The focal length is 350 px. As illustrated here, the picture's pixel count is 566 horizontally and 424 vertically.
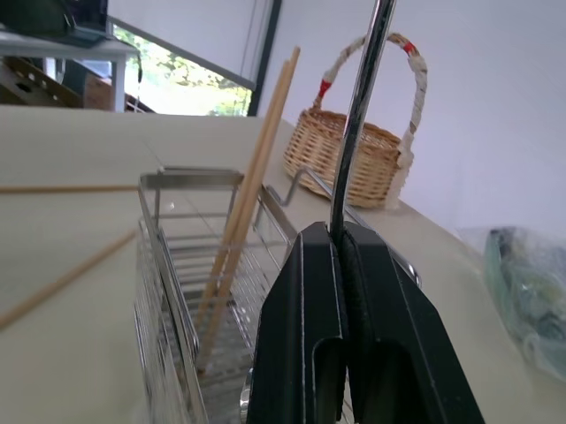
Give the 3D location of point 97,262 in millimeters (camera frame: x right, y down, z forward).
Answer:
(-175, 49, 336)

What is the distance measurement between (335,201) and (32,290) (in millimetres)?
314

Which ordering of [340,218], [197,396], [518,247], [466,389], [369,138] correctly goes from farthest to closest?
[369,138] → [518,247] → [197,396] → [340,218] → [466,389]

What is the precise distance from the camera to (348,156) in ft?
0.263

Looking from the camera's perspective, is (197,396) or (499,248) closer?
(197,396)

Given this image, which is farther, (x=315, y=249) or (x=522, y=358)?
(x=522, y=358)

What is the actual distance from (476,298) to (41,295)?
488 mm

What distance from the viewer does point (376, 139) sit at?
0.645 metres

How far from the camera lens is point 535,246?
470mm

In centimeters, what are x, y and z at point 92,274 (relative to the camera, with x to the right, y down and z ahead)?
(-17.3, 5.8, 32.4)

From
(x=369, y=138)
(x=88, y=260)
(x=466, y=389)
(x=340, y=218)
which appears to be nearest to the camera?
(x=466, y=389)

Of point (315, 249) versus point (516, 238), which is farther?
point (516, 238)

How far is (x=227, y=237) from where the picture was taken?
243 mm

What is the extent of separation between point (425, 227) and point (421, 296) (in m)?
0.570

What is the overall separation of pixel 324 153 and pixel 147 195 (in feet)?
1.108

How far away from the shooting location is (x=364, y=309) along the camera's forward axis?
2.42 inches

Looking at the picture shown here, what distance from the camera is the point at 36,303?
0.285 meters

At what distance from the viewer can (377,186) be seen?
1.895ft

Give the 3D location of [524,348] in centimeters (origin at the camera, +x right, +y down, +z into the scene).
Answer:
(25.9, 14.3, 36.1)

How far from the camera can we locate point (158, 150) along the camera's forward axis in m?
0.580

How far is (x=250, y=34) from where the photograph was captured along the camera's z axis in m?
1.162

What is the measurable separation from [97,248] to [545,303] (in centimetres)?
47.2

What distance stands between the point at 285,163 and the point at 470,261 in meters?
0.321
